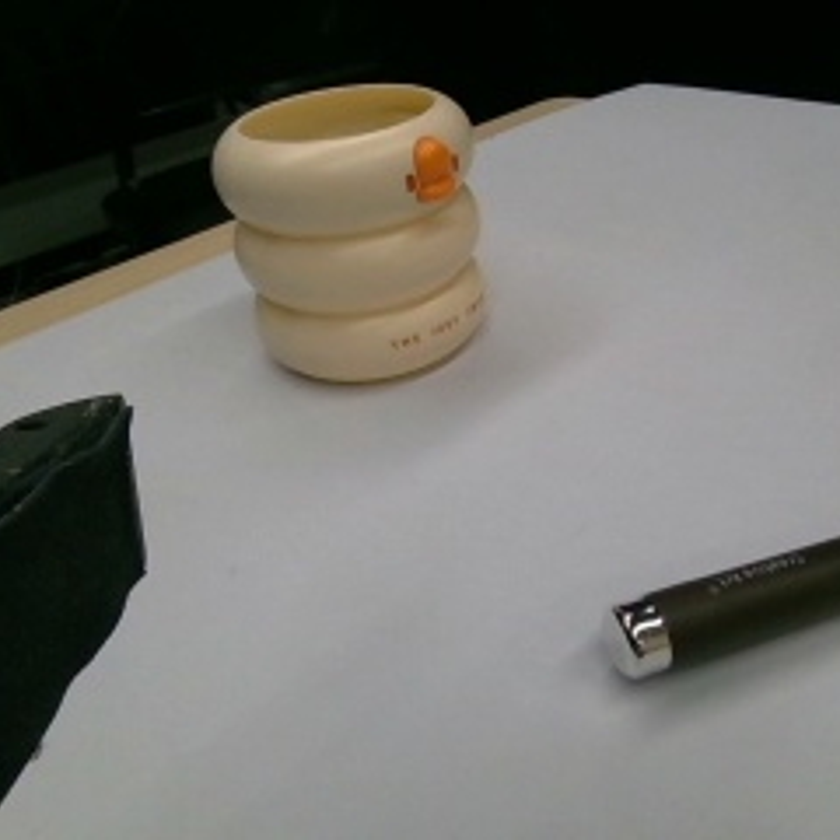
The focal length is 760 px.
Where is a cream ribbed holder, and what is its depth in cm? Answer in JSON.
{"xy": [344, 162], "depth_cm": 26.1}
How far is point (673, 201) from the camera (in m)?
0.44
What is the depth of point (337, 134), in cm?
32.7
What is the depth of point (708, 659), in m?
0.20
